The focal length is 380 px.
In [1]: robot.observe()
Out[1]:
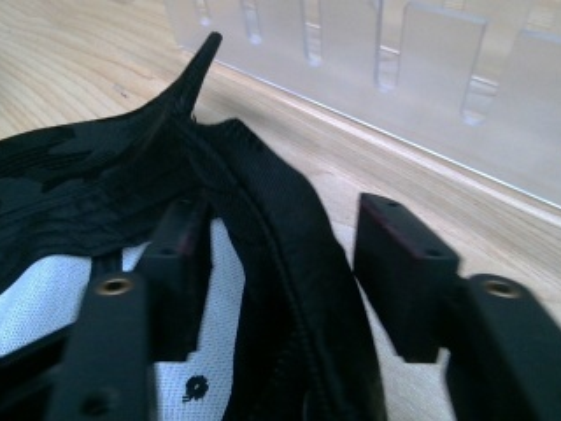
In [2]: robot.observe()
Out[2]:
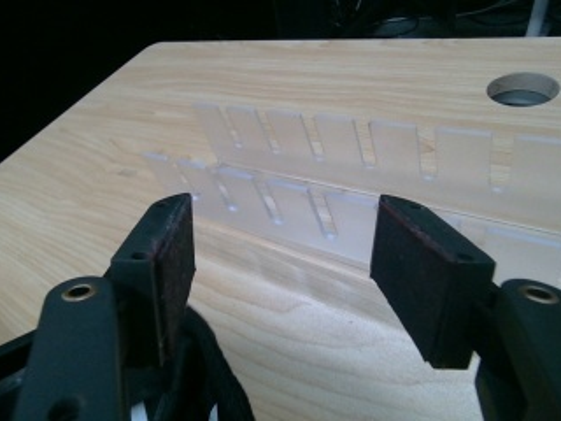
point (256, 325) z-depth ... 23.8cm
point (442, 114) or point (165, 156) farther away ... point (442, 114)
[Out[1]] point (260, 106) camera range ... 21.5cm
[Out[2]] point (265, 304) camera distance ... 24.6cm
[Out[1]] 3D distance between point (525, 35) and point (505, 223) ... 7.3cm
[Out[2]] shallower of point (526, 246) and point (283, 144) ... point (526, 246)
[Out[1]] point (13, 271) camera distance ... 15.3cm
